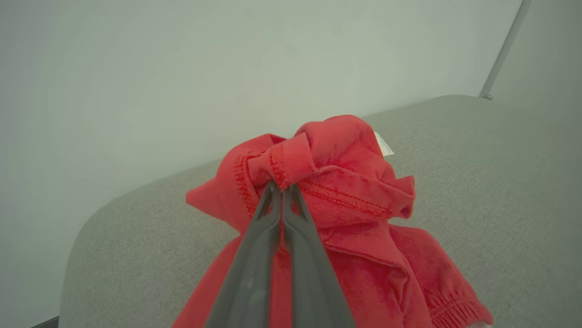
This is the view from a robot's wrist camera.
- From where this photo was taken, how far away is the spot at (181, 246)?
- approximately 21.3 centimetres
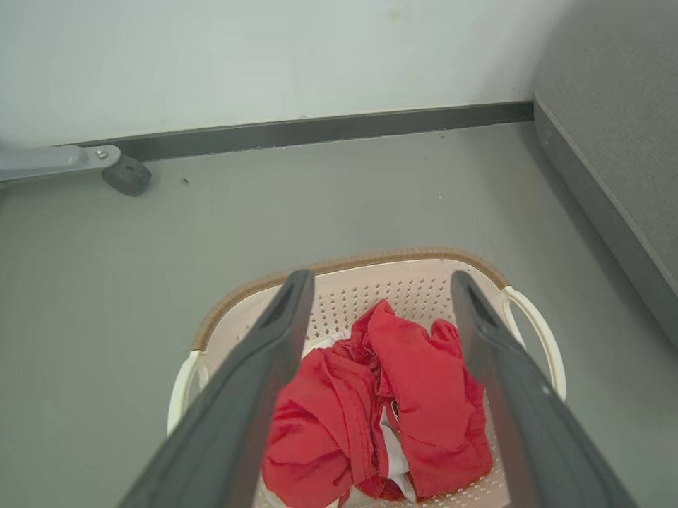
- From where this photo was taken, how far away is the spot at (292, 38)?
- approximately 50.4 centimetres
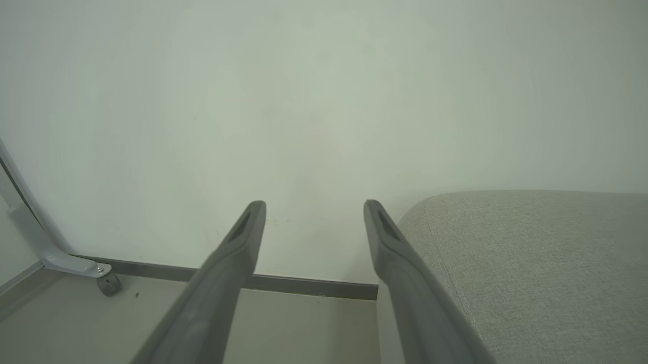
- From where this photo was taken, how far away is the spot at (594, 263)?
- approximately 20.3 centimetres
